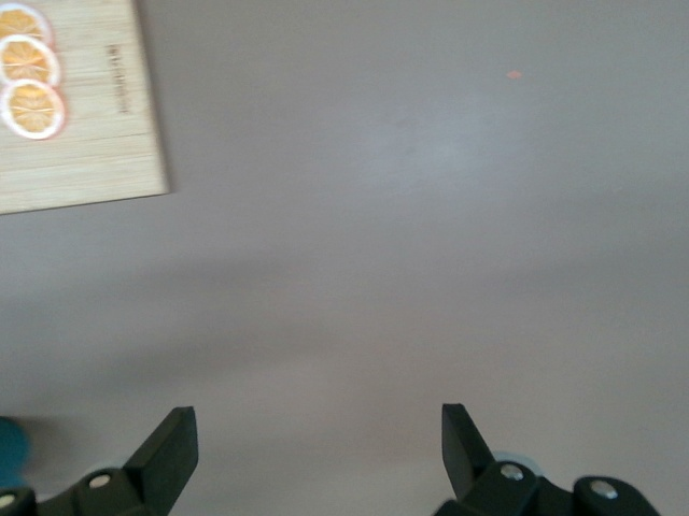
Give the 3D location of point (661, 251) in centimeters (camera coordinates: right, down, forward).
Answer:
(40.5, -1.1, 53.1)

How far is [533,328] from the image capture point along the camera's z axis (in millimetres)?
527

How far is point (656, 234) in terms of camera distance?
52.7 centimetres

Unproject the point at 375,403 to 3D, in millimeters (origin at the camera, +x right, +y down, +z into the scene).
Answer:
(35, 180, 519)

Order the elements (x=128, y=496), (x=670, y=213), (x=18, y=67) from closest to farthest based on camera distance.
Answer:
(x=128, y=496)
(x=18, y=67)
(x=670, y=213)

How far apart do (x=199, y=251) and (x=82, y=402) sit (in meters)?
0.227

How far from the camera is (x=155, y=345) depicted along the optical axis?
48.4 centimetres

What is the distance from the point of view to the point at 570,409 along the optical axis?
21.53 inches

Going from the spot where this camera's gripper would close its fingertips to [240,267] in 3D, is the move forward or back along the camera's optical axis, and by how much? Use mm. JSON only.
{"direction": "forward", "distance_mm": 318}

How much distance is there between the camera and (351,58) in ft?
1.525

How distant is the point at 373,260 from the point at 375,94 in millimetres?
191

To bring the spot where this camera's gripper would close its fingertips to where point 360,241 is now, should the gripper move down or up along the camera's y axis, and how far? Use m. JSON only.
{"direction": "up", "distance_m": 0.081}

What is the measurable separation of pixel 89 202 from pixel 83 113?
9.3 cm

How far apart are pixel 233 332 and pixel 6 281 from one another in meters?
0.252

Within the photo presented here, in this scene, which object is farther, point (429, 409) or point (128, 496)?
point (429, 409)

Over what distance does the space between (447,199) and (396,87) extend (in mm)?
141

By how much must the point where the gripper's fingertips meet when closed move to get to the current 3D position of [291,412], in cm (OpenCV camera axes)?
(-5.8, 12.8, 34.6)

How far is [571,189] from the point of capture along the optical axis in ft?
1.670

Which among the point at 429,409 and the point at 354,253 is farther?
the point at 429,409

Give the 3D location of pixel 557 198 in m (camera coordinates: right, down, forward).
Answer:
(0.258, -0.076, 0.509)

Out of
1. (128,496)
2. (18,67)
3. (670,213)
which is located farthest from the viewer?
(670,213)

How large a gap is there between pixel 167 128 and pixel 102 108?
64 mm

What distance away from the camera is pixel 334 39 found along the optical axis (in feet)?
1.511

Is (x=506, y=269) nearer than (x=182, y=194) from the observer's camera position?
No

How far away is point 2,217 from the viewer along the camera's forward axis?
0.447m

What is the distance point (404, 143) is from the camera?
0.482 m

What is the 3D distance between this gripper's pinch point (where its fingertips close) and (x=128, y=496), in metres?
0.078
